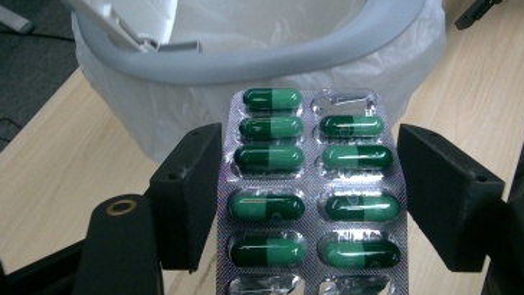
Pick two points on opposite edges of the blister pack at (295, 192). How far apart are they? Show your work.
Real size ≈ 5.2 cm
Edge pixels: (218, 192), (405, 192)
Apparent size = 405 - 218 = 187 px
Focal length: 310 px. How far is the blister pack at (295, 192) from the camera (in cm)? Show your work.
Distance from the camera = focal length * real size / apparent size = 310 * 5.2 / 187 = 8.6 cm
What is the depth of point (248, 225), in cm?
8.2
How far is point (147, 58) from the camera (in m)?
0.157
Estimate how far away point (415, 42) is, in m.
0.166
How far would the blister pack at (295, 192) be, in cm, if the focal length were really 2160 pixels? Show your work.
Distance from the camera = focal length * real size / apparent size = 2160 * 5.2 / 187 = 60.1 cm
